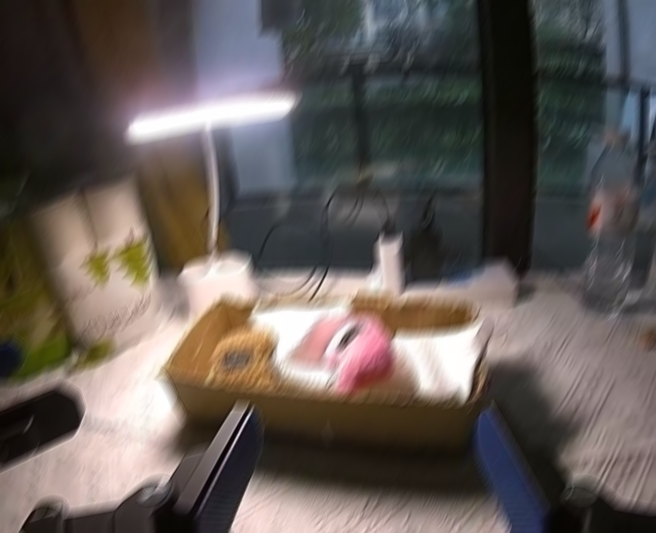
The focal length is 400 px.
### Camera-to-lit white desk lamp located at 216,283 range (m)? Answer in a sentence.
The range from the camera to the lit white desk lamp located at 216,283 is 0.492m.

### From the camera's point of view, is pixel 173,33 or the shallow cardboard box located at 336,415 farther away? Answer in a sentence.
Of the shallow cardboard box located at 336,415 and pixel 173,33, the more remote from the camera is pixel 173,33.

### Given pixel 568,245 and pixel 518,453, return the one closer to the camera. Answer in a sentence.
From the camera's viewpoint, the closer of pixel 568,245 and pixel 518,453 is pixel 518,453.

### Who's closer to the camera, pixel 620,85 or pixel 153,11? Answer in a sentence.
From the camera's viewpoint, the closer of pixel 620,85 and pixel 153,11 is pixel 153,11.

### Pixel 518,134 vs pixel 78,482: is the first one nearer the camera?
no

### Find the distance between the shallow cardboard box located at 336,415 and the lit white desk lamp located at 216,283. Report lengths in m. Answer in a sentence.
The distance of the shallow cardboard box located at 336,415 from the lit white desk lamp located at 216,283 is about 0.272m.

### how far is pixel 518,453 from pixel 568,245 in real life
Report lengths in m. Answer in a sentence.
Taking depth into account, pixel 568,245 and pixel 518,453 are 0.604m apart.

